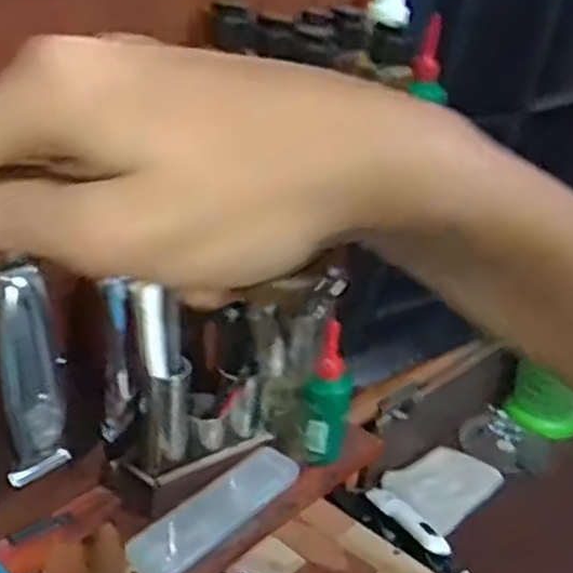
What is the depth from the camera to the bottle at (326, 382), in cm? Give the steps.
Opposite edges: (332, 316), (325, 465)
Physical size parallel to the image plane: about 12.0 cm
Apparent size = sqrt((332 - 325)^2 + (465 - 316)^2) = 149 px
Focal length: about 760 px
Distance = focal length * physical size / apparent size = 760 * 12.0 / 149 = 61.2 cm
